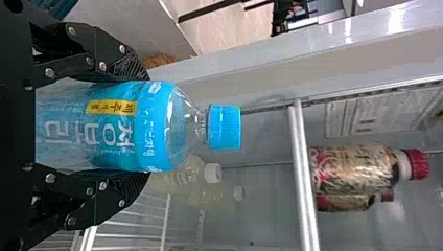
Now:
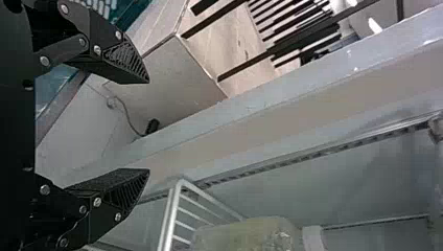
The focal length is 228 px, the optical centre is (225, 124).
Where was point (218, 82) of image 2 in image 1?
[179, 22]
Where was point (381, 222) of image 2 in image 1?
[280, 164]
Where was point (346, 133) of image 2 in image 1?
[244, 104]
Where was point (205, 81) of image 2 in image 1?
[164, 20]
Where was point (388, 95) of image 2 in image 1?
[266, 84]
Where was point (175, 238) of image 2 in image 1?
hidden
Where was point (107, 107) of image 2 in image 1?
hidden
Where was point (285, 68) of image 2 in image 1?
[255, 13]
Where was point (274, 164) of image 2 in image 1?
hidden
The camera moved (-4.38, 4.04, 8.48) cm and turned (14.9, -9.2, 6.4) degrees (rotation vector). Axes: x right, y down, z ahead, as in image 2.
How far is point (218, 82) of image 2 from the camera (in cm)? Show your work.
In image 1: (179, 22)
Lens distortion: small
With the camera's turn undone = (179, 22) rotated by (-14.9, 9.2, -6.4) degrees = (211, 92)
Disparity in y = 92 - 82 = 10 px
Pixels from centre = 92 - 124 = -32 px
Depth = (focal length · move down - pixels from centre · move ahead) / disparity = (228 · 4.04 - (-32) · 8.48) / 10 = (921.12 - (-271.36)) / 10 = 1192.48 / 10 = 119.2 cm
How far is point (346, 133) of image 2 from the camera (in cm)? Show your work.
In image 1: (244, 104)
Lens distortion: small
With the camera's turn undone = (244, 104) rotated by (-14.9, 9.2, -6.4) degrees = (283, 160)
Disparity in x = 283 - 346 = -63 px
Pixels from centre = 283 - 225 = 58 px
Depth = (focal length · move right - pixels from centre · move ahead) / disparity = (228 · (-4.38) - 58 · 8.48) / (-63) = (-998.64 - 491.84) / (-63) = -1490.48 / (-63) = 23.7 cm
